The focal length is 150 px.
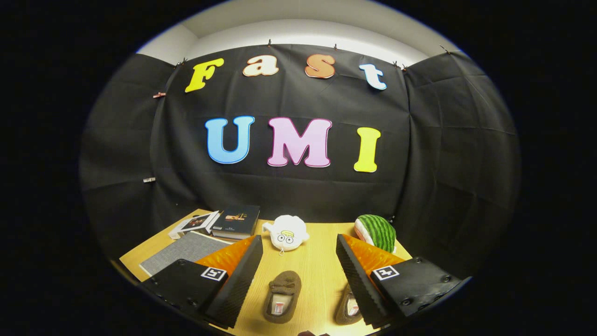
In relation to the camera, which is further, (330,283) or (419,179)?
(419,179)

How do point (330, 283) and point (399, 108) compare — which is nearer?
point (330, 283)

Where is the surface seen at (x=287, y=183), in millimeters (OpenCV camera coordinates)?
(-89, 59, 866)

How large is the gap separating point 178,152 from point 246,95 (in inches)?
23.79

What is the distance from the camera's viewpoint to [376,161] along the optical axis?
0.893 meters

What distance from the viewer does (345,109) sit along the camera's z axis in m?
0.820

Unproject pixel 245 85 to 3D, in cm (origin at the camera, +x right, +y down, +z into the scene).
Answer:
(-34.7, -62.0, 73.4)

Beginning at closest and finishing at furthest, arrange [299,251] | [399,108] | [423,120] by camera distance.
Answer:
1. [299,251]
2. [423,120]
3. [399,108]

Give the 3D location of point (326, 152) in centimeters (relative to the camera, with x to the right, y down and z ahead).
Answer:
(13.4, -13.9, 85.6)

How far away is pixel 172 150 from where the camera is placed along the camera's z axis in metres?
0.739

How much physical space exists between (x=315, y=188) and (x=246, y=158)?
1.468ft

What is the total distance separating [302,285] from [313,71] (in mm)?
1208

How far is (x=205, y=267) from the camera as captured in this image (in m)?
0.062

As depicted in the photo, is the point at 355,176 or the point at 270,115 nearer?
the point at 270,115

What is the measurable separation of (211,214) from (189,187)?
0.451m

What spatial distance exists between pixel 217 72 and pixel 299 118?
0.716 metres

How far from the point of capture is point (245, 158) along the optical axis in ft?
2.699

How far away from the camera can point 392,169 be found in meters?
0.916

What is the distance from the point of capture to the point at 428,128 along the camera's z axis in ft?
2.353

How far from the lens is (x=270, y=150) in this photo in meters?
0.826

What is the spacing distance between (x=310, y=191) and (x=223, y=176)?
0.534m

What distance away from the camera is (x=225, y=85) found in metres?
0.716

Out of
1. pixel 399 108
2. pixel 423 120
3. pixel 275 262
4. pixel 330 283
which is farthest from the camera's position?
pixel 399 108
